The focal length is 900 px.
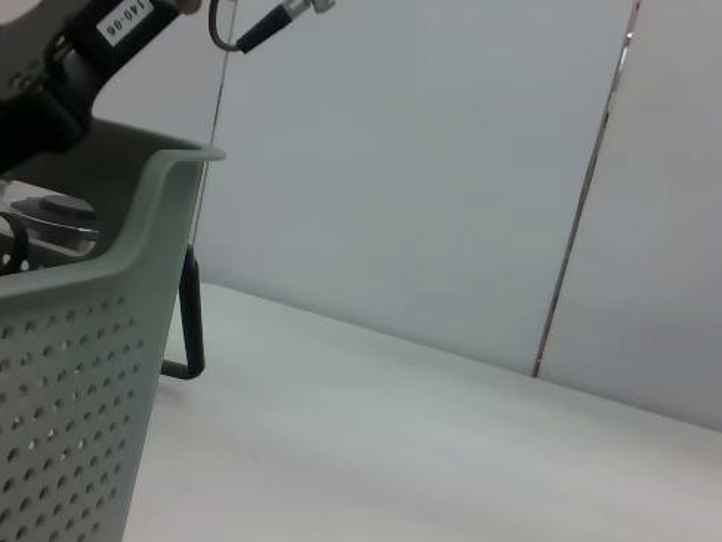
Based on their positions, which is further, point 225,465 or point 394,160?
point 394,160

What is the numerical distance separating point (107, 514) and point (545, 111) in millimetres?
615

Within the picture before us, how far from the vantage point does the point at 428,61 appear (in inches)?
34.13

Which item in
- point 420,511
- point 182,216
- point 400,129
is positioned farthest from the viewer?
point 400,129

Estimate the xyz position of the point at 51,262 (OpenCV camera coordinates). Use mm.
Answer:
(-141, -4, 406)

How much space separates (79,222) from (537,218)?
1.488 ft

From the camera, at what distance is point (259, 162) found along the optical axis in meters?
0.93

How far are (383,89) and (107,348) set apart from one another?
620 millimetres

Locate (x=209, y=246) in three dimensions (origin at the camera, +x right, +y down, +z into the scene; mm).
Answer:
(-161, -26, 951)

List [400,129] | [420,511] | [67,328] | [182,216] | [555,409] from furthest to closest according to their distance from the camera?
[400,129] → [555,409] → [420,511] → [182,216] → [67,328]

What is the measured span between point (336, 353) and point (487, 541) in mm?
312

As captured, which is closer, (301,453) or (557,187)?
(301,453)

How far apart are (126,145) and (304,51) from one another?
0.55 m

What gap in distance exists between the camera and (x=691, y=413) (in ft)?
2.77

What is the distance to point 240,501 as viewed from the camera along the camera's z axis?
1.581 ft

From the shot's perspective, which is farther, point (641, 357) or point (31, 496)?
point (641, 357)

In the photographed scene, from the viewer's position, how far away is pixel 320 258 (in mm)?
917

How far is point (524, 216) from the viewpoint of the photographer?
0.86 m

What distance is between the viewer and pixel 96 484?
0.33 meters

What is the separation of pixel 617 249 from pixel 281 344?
1.052 ft

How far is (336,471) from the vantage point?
546 mm

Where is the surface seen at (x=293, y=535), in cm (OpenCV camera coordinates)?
(-3.4, 13.5, 45.9)

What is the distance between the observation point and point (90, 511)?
328mm
